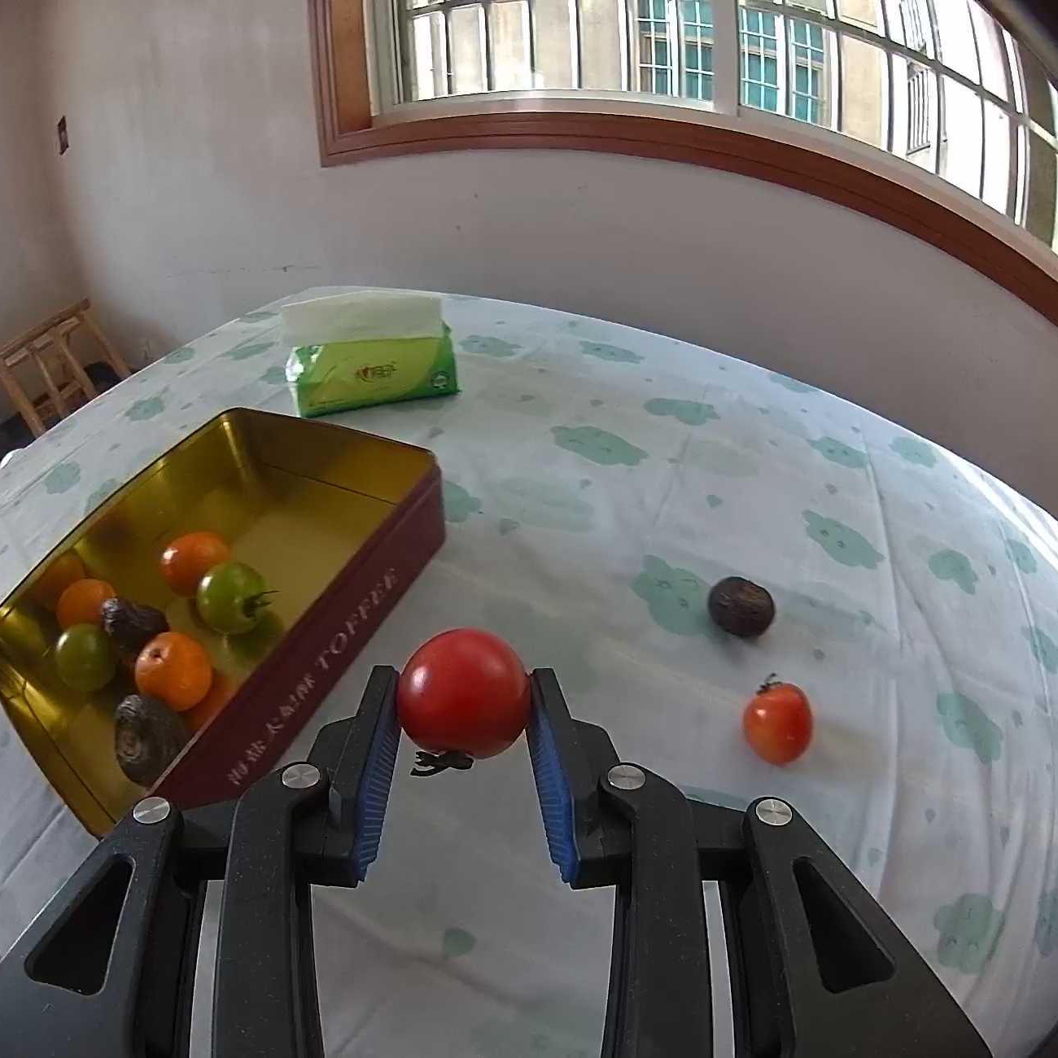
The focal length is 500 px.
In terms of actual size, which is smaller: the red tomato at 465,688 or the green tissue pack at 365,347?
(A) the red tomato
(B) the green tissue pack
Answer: A
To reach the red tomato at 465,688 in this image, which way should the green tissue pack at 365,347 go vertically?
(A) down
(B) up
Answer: A
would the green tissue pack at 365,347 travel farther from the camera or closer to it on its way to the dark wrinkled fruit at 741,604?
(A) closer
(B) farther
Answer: A
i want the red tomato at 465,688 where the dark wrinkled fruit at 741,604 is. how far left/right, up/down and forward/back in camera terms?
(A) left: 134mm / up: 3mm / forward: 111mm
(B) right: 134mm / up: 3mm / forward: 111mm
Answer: B
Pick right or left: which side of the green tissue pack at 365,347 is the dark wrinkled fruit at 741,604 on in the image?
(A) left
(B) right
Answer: B
